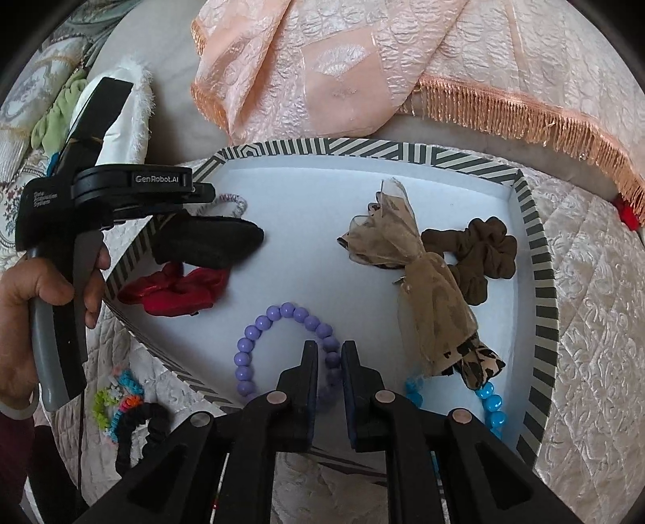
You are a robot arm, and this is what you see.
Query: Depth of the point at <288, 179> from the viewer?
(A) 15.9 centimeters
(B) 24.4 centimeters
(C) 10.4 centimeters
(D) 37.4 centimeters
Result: B
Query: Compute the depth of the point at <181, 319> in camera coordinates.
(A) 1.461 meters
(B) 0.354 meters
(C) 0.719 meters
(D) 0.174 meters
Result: D
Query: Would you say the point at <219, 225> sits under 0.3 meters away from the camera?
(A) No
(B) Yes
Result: B
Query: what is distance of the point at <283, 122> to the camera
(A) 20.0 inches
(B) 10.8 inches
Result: B
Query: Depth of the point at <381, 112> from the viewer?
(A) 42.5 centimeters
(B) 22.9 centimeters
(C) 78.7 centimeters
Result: B
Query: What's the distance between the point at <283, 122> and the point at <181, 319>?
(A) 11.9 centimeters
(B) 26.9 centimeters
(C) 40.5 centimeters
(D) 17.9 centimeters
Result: B
